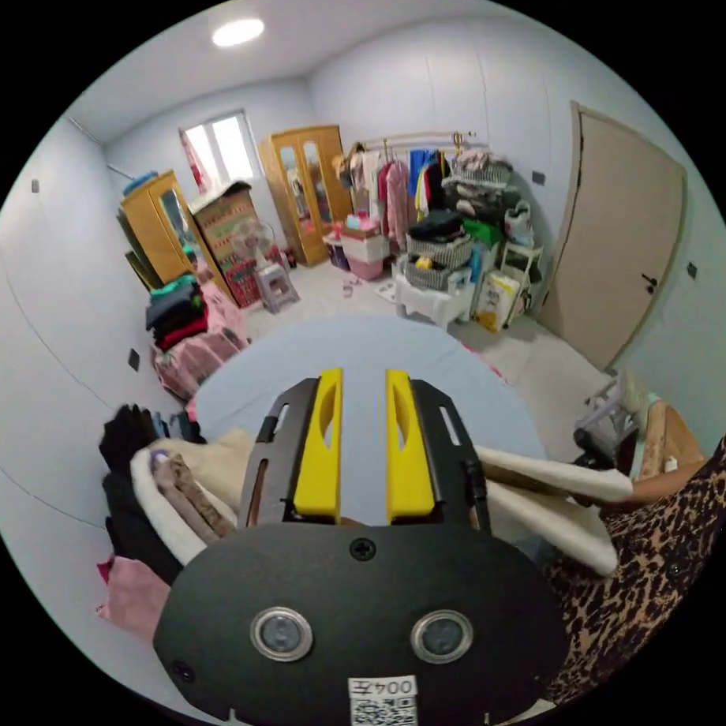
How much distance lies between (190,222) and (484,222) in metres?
3.304

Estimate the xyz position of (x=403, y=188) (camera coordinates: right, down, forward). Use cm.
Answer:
(44.4, -192.5, 201.1)

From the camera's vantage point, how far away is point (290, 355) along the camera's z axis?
3.125ft

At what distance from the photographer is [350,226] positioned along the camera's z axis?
2.572 metres

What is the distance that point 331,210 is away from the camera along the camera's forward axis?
10.214 feet

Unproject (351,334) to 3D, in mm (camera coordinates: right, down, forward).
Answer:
(-51, -124, 983)

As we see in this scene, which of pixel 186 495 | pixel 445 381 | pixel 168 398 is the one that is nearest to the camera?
pixel 186 495

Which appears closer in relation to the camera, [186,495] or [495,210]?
[186,495]

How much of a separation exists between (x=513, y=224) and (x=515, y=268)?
1.425 ft

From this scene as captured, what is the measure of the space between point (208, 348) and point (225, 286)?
189.3cm

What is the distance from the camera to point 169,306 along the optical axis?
3.973 ft

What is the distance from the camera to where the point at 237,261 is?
8.738 ft

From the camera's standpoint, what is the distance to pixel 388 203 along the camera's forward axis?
211.8 cm

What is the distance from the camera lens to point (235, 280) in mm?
2809

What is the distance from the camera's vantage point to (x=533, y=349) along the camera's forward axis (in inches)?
75.91

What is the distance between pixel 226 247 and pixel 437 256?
264.9cm

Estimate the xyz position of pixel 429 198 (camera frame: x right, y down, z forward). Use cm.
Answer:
(61.7, -154.0, 171.5)

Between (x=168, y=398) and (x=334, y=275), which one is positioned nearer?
(x=168, y=398)

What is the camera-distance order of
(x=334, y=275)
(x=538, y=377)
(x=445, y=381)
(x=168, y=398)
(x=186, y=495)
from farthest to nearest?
(x=334, y=275) → (x=538, y=377) → (x=168, y=398) → (x=445, y=381) → (x=186, y=495)

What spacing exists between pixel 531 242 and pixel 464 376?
1.825 metres

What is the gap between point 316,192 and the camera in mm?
3011

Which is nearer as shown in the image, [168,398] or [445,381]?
[445,381]

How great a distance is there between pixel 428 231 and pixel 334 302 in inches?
61.11
